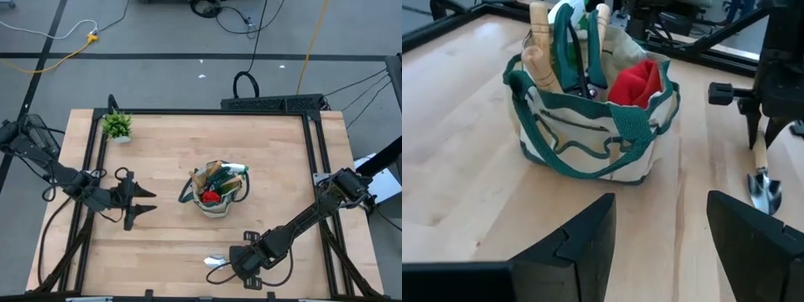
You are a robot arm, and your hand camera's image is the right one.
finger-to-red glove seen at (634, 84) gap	17.6 centimetres
